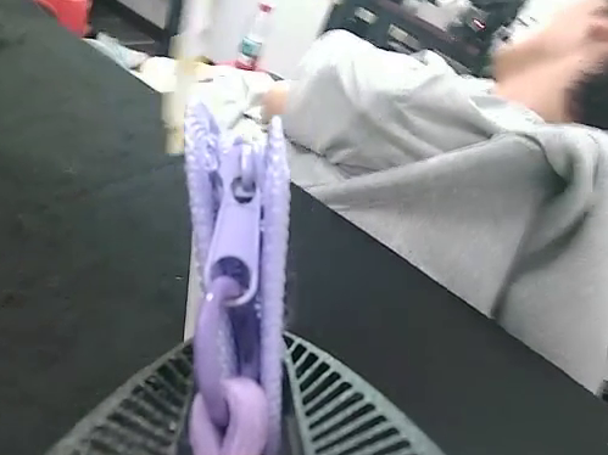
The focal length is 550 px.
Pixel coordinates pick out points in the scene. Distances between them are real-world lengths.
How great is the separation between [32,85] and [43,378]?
33.9cm

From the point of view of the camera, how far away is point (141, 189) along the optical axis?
463 mm

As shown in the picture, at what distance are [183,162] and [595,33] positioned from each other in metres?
0.471

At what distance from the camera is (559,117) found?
24.83 inches

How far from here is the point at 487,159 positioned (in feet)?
1.639

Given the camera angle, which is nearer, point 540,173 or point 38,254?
point 38,254

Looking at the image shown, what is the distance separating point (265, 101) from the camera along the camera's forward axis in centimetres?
75.7

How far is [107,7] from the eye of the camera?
260.4cm

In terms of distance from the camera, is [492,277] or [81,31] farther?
[81,31]

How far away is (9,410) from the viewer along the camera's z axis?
0.894ft

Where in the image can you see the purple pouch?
[238, 264]

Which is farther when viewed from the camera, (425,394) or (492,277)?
(492,277)

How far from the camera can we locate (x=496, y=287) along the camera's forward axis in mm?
569

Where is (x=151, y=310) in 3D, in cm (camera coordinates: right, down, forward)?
(-10.1, 5.6, 36.2)

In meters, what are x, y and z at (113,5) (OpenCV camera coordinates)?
(-0.890, -1.040, 2.588)

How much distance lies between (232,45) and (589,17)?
181.9 cm

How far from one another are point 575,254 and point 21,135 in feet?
1.669

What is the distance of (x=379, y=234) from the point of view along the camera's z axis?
580 mm
